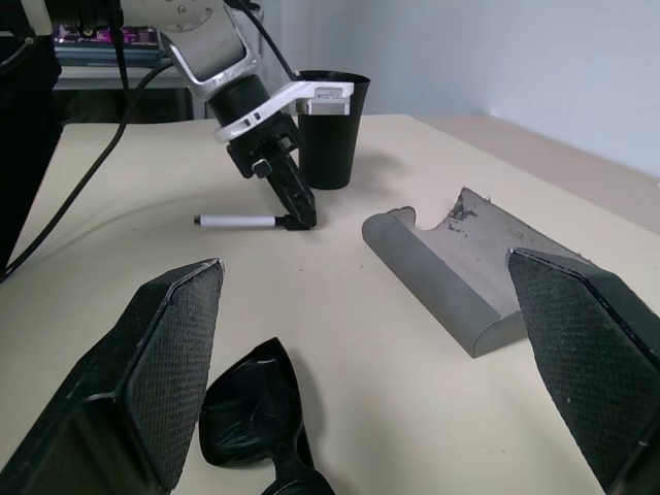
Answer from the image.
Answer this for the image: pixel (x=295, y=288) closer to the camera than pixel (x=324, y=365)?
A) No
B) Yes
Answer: A)
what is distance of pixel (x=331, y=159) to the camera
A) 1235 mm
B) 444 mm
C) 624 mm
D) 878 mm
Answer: B)
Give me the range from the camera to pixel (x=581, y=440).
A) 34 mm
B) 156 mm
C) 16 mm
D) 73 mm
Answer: D)
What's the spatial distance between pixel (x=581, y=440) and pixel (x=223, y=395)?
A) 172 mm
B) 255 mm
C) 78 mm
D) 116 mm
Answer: A)
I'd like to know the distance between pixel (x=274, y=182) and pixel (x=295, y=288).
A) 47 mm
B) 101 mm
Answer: B)
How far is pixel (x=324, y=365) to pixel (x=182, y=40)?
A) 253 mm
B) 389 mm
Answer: A)
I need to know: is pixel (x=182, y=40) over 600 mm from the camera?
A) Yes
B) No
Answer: B)
